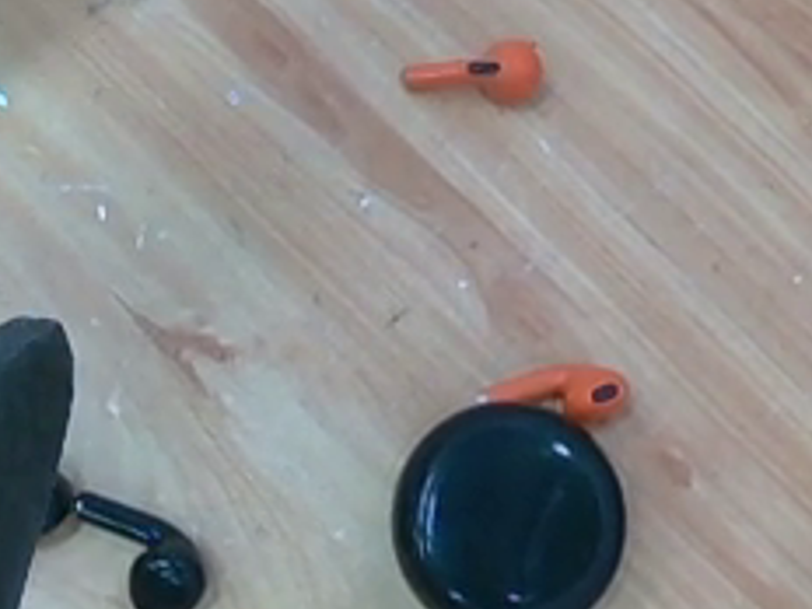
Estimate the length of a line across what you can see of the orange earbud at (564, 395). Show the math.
Physical size ~ 3.2 cm
Edge pixels: (488, 395), (631, 395)
Size in pixels = 631 - 488 = 143 px
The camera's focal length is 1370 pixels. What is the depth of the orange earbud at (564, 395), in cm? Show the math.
Depth = focal length * physical size / size in pixels = 1370 * 3.2 / 143 = 30.7 cm
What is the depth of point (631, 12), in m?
0.348
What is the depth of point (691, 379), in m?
0.316
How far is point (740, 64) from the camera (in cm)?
34.8
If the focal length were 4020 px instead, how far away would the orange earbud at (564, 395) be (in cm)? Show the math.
Depth = focal length * physical size / size in pixels = 4020 * 3.2 / 143 = 90.0 cm
